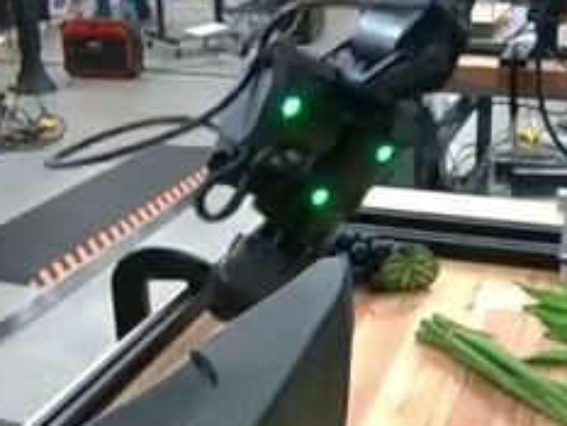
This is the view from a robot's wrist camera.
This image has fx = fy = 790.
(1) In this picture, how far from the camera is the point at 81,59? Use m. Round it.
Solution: ~5.2 m.
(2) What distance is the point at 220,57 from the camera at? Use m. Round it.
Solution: ~5.6 m.
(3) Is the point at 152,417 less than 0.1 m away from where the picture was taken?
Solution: Yes.
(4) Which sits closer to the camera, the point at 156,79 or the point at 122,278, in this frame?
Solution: The point at 122,278.
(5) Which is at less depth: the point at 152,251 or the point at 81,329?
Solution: The point at 152,251.
